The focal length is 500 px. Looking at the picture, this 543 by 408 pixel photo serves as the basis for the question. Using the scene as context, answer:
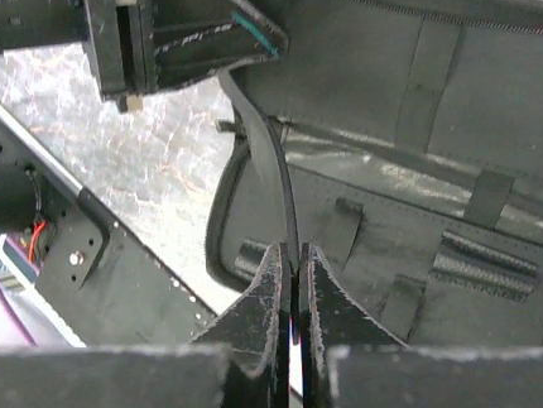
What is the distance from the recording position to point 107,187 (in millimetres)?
426

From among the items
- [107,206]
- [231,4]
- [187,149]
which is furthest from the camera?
[107,206]

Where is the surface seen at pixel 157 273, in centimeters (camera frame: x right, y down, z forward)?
(-9.1, 5.6, 40.7)

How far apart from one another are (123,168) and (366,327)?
36.1cm

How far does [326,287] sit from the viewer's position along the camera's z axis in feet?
0.350

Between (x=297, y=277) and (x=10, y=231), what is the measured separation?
39.3cm

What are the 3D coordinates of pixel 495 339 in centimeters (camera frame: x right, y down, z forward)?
(13.1, 7.9, 28.3)

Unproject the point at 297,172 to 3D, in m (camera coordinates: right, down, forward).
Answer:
(0.017, -0.021, 0.324)

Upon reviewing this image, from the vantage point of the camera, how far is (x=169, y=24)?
225mm

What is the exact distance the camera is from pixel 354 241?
0.998 feet

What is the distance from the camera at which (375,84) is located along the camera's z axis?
0.287 m

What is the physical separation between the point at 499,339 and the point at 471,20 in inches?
7.13

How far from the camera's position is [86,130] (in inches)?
17.02

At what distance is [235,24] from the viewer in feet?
0.796

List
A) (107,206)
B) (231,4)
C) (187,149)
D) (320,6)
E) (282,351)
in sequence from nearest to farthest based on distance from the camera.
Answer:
1. (282,351)
2. (231,4)
3. (320,6)
4. (187,149)
5. (107,206)

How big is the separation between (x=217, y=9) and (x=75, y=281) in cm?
30.4

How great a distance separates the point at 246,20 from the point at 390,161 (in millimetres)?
117

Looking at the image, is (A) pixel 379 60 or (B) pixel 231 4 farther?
(A) pixel 379 60

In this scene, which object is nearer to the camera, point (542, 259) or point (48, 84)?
point (542, 259)

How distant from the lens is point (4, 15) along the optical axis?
18.4 centimetres

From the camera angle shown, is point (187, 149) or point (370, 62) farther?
point (187, 149)

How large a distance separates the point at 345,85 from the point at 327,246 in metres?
0.101

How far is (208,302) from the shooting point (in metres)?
0.386
